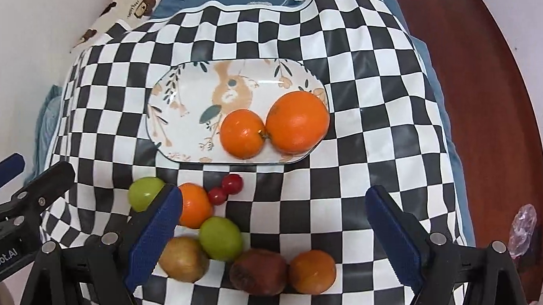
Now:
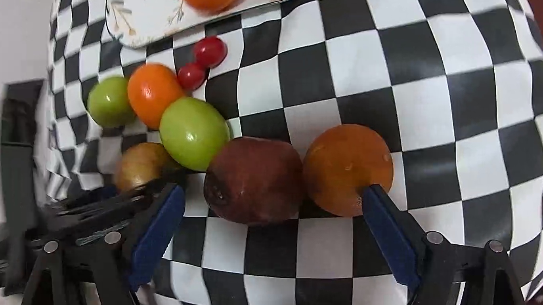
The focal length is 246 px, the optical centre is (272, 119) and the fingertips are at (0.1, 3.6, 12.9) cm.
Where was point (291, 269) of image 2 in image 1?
out of view
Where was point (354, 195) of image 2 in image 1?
[316, 283]
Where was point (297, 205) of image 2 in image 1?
[283, 288]
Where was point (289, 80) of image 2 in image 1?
[285, 218]
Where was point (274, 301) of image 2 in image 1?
out of view
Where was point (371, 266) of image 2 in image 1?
out of view
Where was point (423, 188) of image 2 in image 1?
[352, 283]
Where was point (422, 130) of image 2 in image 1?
[355, 255]
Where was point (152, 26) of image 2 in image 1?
[186, 144]
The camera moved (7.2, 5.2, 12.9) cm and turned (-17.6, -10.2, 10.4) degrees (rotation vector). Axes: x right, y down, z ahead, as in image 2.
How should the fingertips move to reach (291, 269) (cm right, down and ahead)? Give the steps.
In image 1: out of view, so can't triangulate
Depth by eye ≈ 15.2 cm
Right of the camera ≈ 1.3 cm
Down from the camera ≈ 10.7 cm
Offset = (right, down, depth) - fingertips = (1.3, 10.7, 15.2) - (0.1, 3.6, 12.9) = (1.2, 7.1, 2.3) cm
Would closing now pinch that exact spot? no
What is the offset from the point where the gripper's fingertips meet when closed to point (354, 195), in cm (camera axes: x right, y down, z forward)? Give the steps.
In image 1: (316, 283)
Lens distortion: too large to triangulate
Depth by eye ≈ 12.1 cm
Right of the camera ≈ 4.4 cm
Down from the camera ≈ 4.0 cm
Offset = (right, down, depth) - fingertips = (4.4, 4.0, 12.1) - (0.1, 3.6, 12.9) = (4.3, 0.4, -0.8) cm
Would closing now pinch that exact spot? maybe
